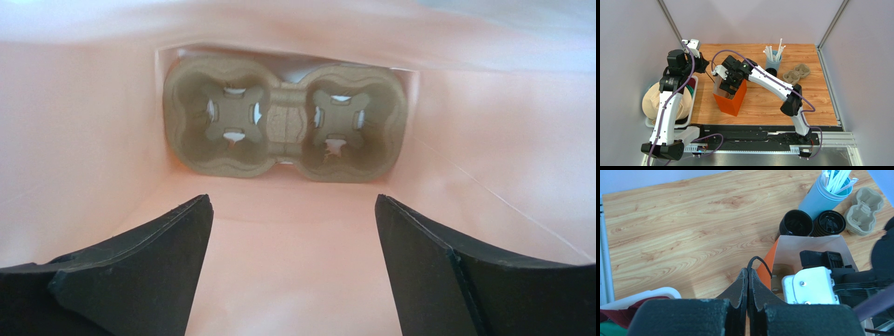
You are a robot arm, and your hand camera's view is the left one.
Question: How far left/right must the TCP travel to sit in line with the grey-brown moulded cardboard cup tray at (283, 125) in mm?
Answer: 9 mm to the left

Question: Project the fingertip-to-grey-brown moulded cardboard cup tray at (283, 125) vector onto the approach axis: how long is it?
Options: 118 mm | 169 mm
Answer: 118 mm

